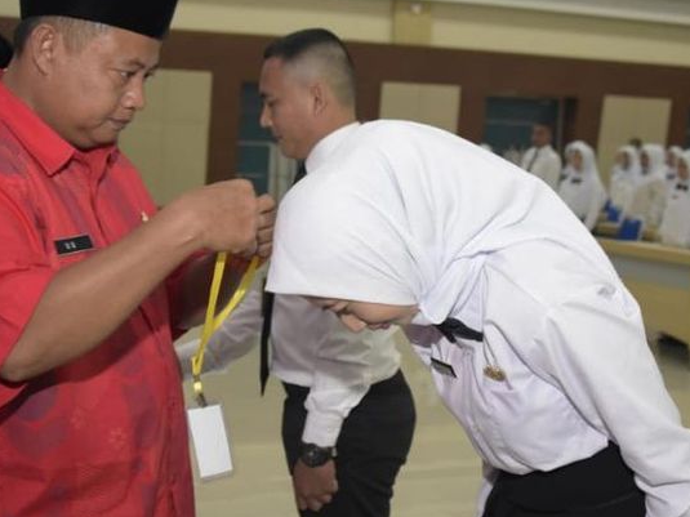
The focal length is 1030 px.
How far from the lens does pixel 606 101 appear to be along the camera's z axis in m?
15.2

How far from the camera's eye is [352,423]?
97.3 inches

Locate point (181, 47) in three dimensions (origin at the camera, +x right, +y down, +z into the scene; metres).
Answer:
(-2.05, -2.65, 12.94)

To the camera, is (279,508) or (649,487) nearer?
(649,487)

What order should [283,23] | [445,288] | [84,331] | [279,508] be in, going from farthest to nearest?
1. [283,23]
2. [279,508]
3. [445,288]
4. [84,331]

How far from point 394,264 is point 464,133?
13.5 meters

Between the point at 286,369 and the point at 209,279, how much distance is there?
2.48ft

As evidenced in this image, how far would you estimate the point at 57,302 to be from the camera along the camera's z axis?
124 centimetres

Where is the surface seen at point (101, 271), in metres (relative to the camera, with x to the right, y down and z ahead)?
(-0.29, 0.02, 1.24)

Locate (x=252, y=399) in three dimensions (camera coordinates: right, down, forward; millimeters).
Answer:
(-564, 856, 6295)

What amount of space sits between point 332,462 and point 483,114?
12.8m

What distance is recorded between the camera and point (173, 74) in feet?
42.7

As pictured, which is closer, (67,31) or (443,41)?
(67,31)

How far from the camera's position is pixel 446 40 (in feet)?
46.7

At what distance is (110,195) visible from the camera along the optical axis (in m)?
1.66

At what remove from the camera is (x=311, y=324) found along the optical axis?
8.07 ft

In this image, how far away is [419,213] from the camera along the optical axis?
1431 mm

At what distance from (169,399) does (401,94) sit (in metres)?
12.8

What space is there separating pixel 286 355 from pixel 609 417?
1.20 meters

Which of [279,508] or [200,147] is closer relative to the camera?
[279,508]

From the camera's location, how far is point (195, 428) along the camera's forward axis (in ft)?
5.84

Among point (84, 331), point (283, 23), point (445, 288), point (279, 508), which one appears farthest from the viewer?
point (283, 23)

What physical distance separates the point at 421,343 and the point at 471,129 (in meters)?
13.3
